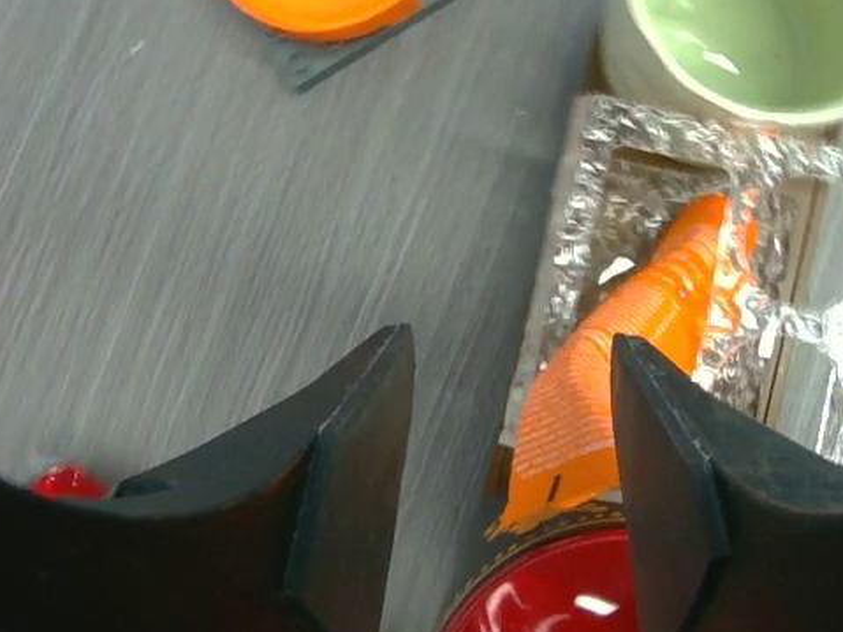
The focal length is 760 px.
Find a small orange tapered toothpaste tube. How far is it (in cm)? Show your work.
Position in the image: (659, 308)
Opposite edges: (512, 532), (726, 201)
Span in the image = sqrt((726 - 512)^2 + (532 - 201)^2) = 394 px
Real span ≈ 10.4 cm
Distance = focal length * real span / span in the image = 760 * 10.4 / 394 = 20.1 cm
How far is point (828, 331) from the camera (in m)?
0.209
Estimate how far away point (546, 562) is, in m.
0.173
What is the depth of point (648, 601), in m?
0.105
